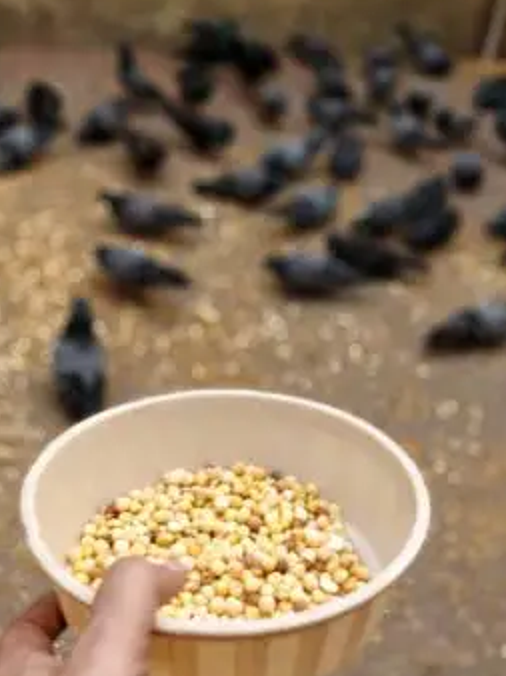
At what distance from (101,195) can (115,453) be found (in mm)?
2006

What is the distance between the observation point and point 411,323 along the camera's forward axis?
3.00 m

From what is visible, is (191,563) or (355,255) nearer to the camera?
(191,563)

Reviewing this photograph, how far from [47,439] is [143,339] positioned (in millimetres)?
460

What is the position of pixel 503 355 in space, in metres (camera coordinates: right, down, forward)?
(0.58, 0.04, 2.90)

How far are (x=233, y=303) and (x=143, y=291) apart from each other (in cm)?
22

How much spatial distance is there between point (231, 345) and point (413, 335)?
1.44 feet

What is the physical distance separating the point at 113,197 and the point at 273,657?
86.6 inches

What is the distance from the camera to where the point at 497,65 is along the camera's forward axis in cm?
515

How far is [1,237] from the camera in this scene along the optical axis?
126 inches

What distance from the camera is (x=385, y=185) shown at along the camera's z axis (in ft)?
12.4

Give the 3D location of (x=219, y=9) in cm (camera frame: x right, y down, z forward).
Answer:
(-13, -123, 478)

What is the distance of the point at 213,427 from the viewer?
146 centimetres

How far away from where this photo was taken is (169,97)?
4262 mm

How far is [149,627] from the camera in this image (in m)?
1.05

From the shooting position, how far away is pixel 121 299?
299 centimetres

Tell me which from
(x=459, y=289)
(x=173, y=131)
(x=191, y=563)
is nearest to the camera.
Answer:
(x=191, y=563)

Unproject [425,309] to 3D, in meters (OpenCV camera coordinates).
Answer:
(0.42, -0.07, 3.07)

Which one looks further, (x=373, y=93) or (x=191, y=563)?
(x=373, y=93)

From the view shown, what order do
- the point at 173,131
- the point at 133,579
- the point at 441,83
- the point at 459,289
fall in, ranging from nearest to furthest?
the point at 133,579
the point at 459,289
the point at 173,131
the point at 441,83

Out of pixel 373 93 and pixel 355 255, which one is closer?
pixel 355 255

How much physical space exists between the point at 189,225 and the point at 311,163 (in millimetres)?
626

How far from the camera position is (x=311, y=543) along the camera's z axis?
134 cm
